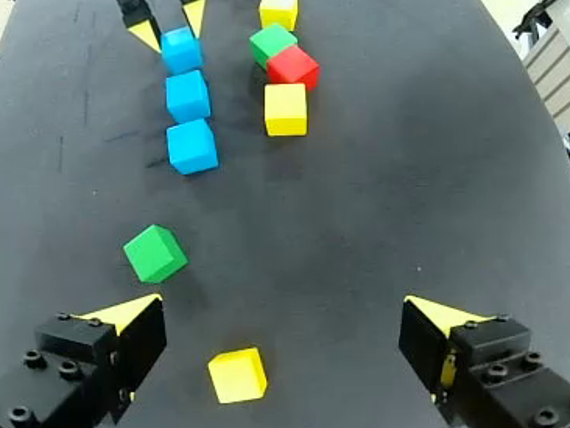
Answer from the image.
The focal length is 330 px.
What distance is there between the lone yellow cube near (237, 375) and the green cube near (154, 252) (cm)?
Around 10.0 cm, point to point.
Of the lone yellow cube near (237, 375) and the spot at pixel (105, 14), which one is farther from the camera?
The spot at pixel (105, 14) is deeper.
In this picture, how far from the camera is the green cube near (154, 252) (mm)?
214 mm from the camera.
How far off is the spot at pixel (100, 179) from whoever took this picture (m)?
The camera is 0.260 m from the spot at pixel (100, 179).
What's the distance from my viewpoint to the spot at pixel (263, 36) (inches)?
About 9.6 in from the camera.
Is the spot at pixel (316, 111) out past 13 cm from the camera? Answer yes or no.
yes
